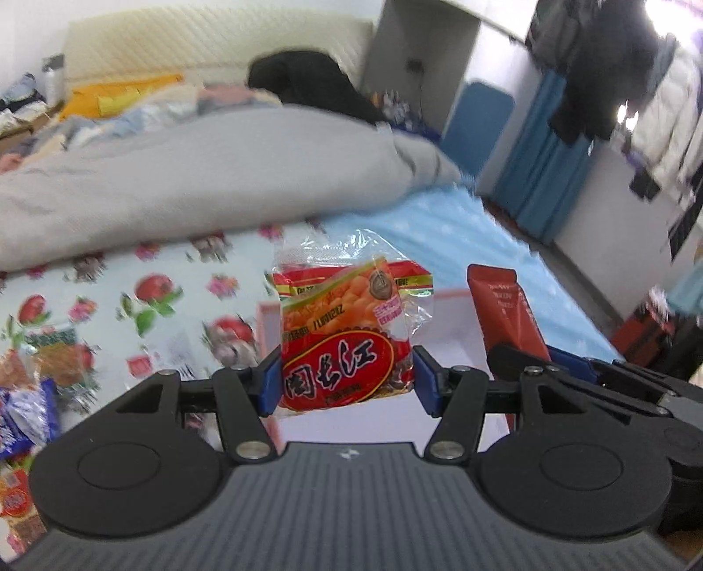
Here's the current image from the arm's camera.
**Tell me how far into the scene the grey duvet at [197, 175] sits, measured from the camera. Roughly is fine.**
~60 centimetres

**Tell me how far into the scene the point at [170, 421] sits, measured from the camera. Roughly is fine.**
~6 centimetres

**Tell me how far into the scene the blue chair at [479, 119] sits, measured from the camera. Roughly is fine.**
~159 centimetres

**Tell me how far into the scene the point at [313, 113] sits, measured from the camera. Roughly is fine.**
~87 centimetres

**Tell me how far into the scene the sachet at [505, 307] sits, measured from the camera. Roughly is fine.**
~18 centimetres

**Tell me how far into the scene the orange-rimmed white box at [453, 292] sits, measured from the camera. Roughly is fine.**
~46 centimetres

**Depth reading at the point at [463, 16]? Roughly is fine.**
~139 centimetres

**I'd like to know which is nearer the camera: the point at [290, 322] or the floral sheet at [153, 298].**
The point at [290, 322]

